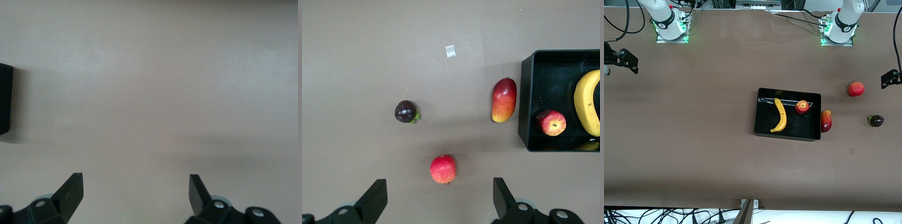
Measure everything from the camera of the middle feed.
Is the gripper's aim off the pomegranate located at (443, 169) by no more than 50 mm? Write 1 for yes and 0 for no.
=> 0
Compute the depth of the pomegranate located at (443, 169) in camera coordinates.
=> Approximately 495 mm
